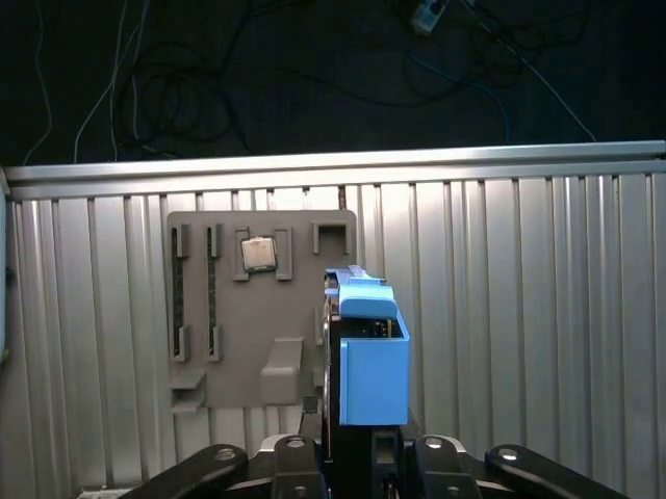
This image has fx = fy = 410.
To separate the disk located at 366,355 from the small square chip located at 258,255 by inserting the gripper between them, on which side of the disk located at 366,355 does it enter in the image, left or right?
1) left
2) right
1
Interpolating halfway from the disk located at 366,355 toward the small square chip located at 258,255, is the new point to the left or right of where you started?
1) right
2) left
2
If this photo were printed on thin paper and viewed from the back against a light, which side would the grey fixture plate located at 224,364 be on, right or left?
1) left
2) right
2
